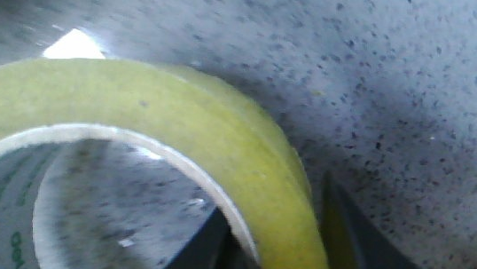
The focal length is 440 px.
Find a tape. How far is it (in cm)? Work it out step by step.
Location: (183, 114)
Opposite edges: (15, 63), (324, 252)
Size in the image = √((324 - 15)² + (252 - 63)²) = 362 px
Physical size ≈ 7.6 cm
Depth = focal length × physical size / size in the image = 440 × 7.6 / 362 = 9.2 cm
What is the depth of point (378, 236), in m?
0.087
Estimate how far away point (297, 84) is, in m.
0.179
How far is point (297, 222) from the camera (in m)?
0.095
